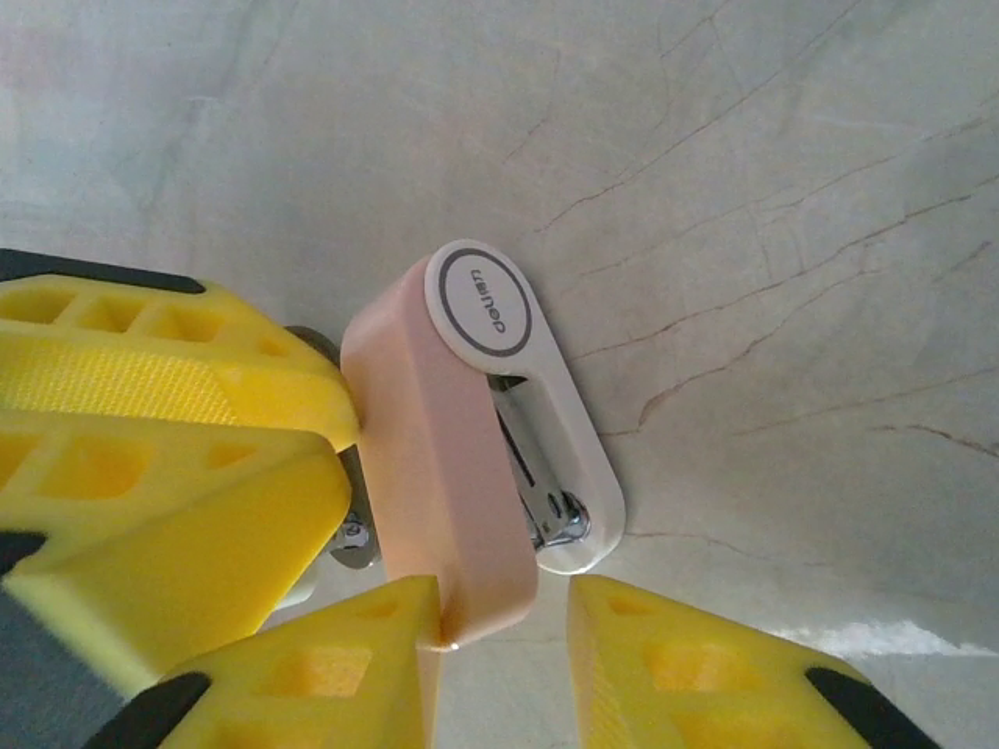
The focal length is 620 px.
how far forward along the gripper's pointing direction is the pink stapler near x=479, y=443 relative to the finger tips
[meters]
Around 0.016 m.

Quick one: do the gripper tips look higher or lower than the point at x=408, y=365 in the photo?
Lower.

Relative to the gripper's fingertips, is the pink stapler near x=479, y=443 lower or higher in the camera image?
Higher.

